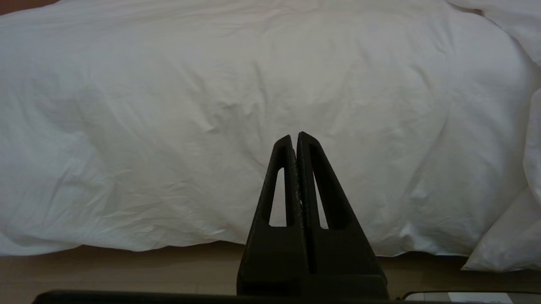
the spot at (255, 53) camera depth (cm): 48.0
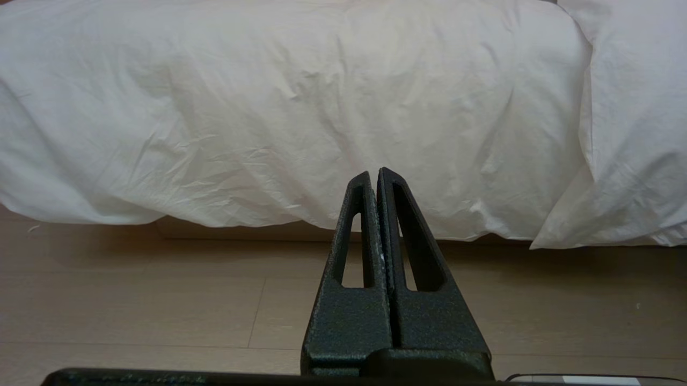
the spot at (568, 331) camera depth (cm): 79.2
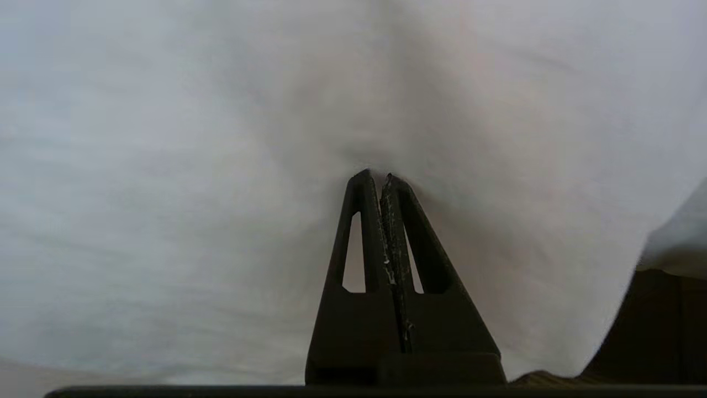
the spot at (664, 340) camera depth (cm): 66.8
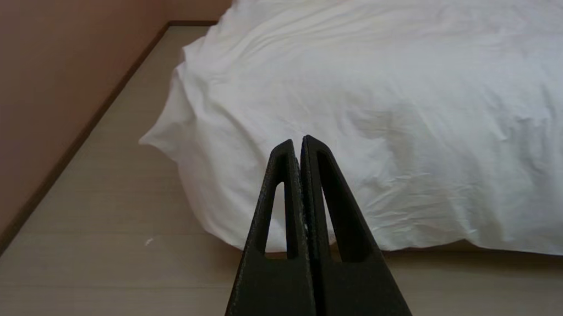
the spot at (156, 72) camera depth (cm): 210.6
